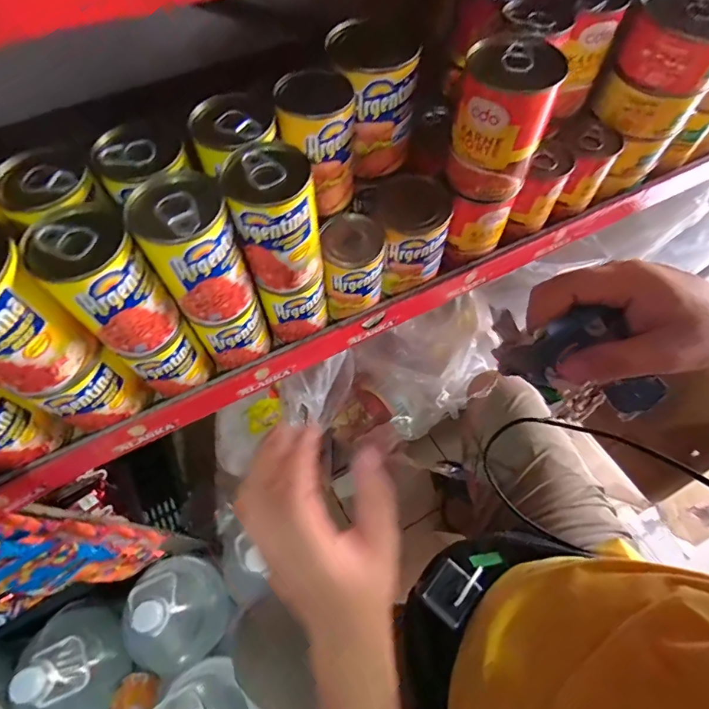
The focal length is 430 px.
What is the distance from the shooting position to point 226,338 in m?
0.317

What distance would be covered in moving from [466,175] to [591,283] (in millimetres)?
131

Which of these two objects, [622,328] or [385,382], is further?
[385,382]

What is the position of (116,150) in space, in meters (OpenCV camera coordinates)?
(-0.144, -0.123, 0.257)

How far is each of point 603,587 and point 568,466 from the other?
26.5 cm

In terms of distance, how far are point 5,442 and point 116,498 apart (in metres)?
0.530

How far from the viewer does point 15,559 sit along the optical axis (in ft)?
0.990

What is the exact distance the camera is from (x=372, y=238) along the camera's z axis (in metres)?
0.346

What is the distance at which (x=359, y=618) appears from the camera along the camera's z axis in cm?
27.9

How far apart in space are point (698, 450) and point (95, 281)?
1405 mm

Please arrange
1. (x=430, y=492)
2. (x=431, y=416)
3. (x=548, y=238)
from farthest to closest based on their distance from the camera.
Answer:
1. (x=430, y=492)
2. (x=431, y=416)
3. (x=548, y=238)

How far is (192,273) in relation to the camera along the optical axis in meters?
0.247

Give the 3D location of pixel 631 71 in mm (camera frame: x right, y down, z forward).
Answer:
(231, -236, 357)

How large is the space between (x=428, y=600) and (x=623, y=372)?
0.325m

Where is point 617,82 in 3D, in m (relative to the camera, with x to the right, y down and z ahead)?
(0.228, -0.236, 0.371)

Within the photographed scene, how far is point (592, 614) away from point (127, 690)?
67.6 cm

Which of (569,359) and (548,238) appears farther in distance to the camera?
(548,238)

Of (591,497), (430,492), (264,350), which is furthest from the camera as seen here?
(430,492)

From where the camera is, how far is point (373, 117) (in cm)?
31.1

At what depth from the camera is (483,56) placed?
11.14 inches

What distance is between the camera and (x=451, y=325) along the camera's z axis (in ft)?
2.437

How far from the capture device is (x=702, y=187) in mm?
683

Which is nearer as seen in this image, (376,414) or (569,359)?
(569,359)
